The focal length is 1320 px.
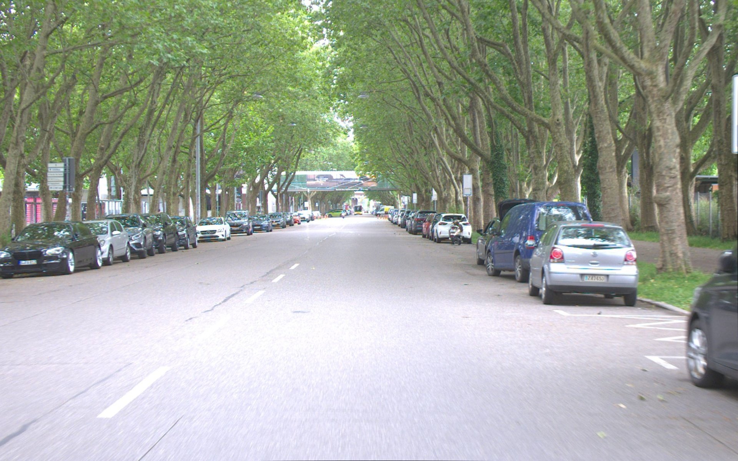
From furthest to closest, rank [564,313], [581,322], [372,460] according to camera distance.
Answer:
[564,313] > [581,322] > [372,460]

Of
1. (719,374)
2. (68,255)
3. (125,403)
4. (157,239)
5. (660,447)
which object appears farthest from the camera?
(157,239)

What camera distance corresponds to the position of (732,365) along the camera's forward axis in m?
11.0

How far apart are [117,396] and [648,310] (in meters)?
12.7

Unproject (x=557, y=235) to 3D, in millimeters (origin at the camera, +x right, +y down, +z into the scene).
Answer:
(3509, 174, 24171)

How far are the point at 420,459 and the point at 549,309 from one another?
46.3 feet

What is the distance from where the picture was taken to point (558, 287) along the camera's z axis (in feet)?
73.9

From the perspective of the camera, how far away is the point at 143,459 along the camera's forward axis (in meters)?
8.10

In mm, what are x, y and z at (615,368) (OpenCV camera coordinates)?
(2533, 1437, 13384)

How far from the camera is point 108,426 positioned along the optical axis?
9.28 metres

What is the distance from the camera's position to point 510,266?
104ft

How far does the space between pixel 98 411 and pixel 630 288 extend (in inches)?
545

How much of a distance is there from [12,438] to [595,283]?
585 inches

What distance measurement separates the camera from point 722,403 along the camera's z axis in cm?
1096

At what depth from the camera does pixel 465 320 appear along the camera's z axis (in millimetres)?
19154

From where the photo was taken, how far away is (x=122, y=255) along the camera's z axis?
4083 centimetres

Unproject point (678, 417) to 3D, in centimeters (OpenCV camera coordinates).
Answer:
(241, 146, 1014)

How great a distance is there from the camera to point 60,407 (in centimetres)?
1025

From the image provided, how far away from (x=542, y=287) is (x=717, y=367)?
13.7 metres

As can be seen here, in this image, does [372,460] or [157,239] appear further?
[157,239]

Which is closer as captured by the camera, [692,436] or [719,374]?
[692,436]

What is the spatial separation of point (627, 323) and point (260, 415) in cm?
1029

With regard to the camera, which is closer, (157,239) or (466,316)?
(466,316)
